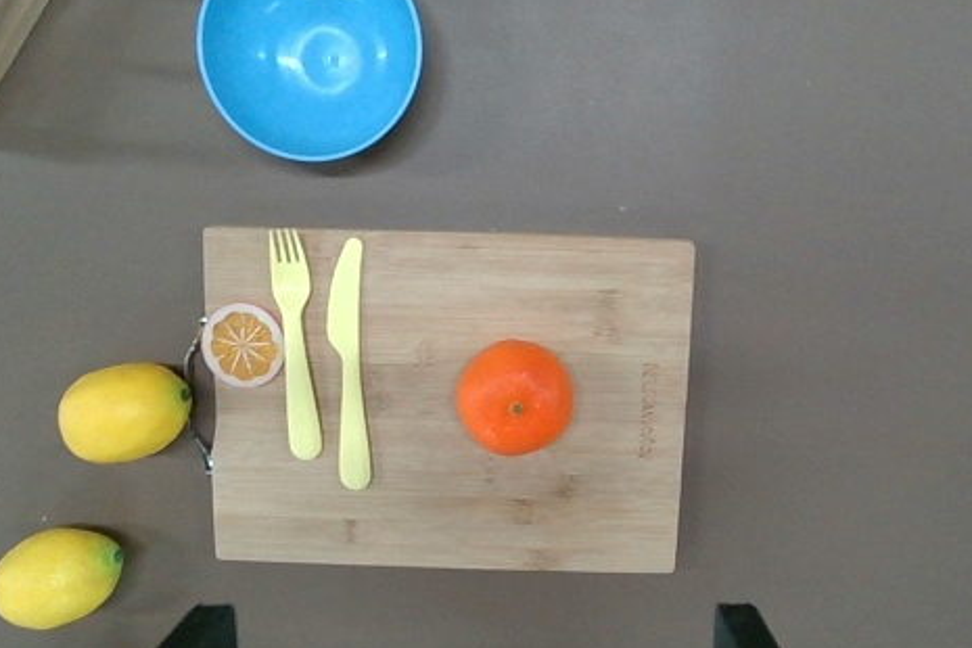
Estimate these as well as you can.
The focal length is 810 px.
Sweeping a ruler's edge bottom-to-top across the picture, which object does it meet first, the fork at (293, 285) or the orange at (515, 389)?
1: the fork 2: the orange
2
Copying the photo's arrangement of the fork at (293, 285) and the orange at (515, 389) onto a shelf, which side would the fork at (293, 285) occupy, right or left?
1: right 2: left
2
From the camera's view, is it false that the fork at (293, 285) is to the right of the gripper?
1: yes 2: no
1
Working up from the photo's lower edge, would the fork at (293, 285) be met sooner than the orange at (515, 389)?
1: no 2: yes
1
